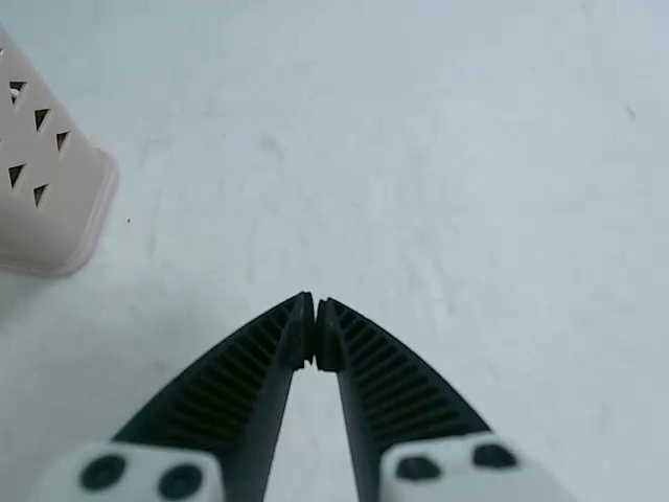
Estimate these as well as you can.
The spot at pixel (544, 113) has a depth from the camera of 263 millimeters.
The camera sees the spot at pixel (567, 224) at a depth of 238 millimeters.
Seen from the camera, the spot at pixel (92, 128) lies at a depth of 258 millimeters.
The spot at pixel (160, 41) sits 281 millimeters from the camera.
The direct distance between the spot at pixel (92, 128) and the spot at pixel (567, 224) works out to 256 millimeters.
